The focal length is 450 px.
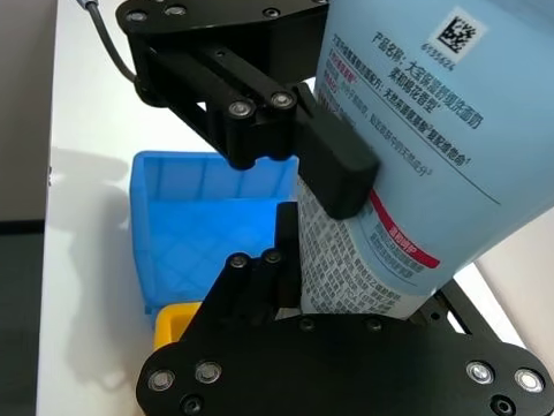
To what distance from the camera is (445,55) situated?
0.086 meters

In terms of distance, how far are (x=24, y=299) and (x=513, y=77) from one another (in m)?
1.189

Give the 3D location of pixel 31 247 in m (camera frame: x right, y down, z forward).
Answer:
(-0.614, 0.098, 1.160)

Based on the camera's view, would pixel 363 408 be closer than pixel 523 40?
No

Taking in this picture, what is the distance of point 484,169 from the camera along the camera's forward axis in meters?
0.089

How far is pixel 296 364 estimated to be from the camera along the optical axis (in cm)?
11.6

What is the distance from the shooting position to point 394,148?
0.103 m

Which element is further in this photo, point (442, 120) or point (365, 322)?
point (365, 322)

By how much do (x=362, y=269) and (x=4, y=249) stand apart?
1.239m

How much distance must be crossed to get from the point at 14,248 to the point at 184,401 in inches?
47.79

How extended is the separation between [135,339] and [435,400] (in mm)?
297

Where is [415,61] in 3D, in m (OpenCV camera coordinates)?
(0.028, -0.030, 0.091)

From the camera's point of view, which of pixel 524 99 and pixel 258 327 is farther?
pixel 258 327

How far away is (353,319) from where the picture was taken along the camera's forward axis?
12.6 centimetres

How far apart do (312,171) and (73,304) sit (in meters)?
0.319

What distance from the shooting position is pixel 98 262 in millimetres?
404

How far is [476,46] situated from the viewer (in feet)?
0.265

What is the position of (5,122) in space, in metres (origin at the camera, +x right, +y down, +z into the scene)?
(-0.531, -0.167, 0.903)

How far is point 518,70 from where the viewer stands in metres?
0.077

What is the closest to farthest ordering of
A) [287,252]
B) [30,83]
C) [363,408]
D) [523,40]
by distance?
[523,40]
[363,408]
[287,252]
[30,83]

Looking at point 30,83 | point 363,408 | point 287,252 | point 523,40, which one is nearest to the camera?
point 523,40

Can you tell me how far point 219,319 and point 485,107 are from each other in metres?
0.099

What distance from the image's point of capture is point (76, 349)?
347mm
